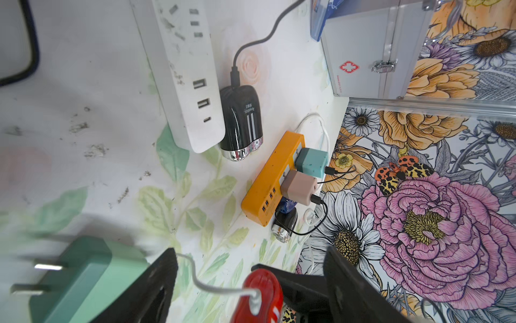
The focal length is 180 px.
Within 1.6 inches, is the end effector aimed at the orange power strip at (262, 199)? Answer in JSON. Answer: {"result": false}
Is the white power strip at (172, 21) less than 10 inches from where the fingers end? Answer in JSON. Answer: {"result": true}
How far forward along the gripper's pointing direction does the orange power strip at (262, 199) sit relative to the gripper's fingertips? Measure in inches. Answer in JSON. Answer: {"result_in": 5.8}
